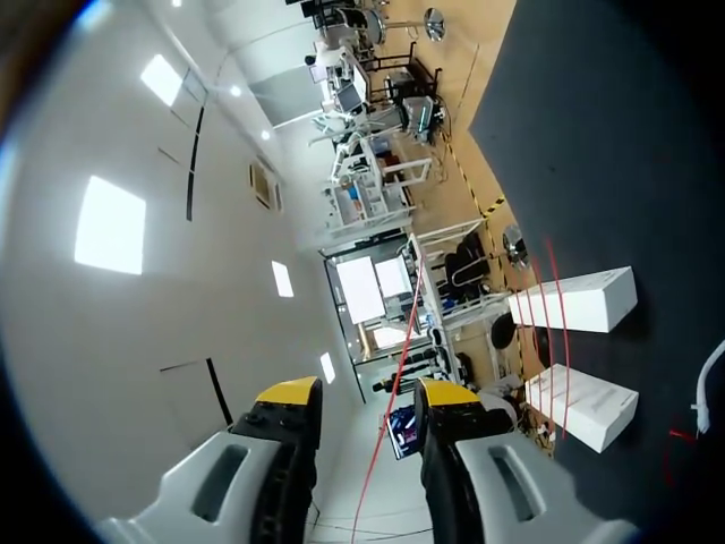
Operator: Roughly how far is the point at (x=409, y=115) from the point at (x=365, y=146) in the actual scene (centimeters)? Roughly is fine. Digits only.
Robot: 107
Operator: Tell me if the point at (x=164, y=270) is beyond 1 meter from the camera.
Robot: Yes.
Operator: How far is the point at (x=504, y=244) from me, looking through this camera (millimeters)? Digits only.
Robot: 1747
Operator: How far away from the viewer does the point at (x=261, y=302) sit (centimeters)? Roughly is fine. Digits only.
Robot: 288
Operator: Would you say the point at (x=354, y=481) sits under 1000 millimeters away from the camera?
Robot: No.
